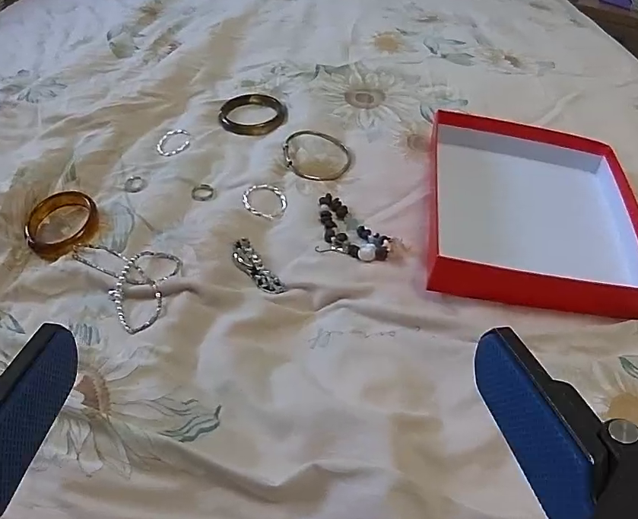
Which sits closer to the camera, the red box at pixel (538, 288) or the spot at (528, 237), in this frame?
red box at pixel (538, 288)

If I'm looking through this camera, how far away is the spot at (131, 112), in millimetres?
501

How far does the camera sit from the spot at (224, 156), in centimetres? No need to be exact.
47

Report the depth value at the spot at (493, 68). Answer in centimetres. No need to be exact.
62

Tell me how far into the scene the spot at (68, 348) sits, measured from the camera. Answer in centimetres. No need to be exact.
10

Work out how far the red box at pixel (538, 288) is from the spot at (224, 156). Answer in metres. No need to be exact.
0.33

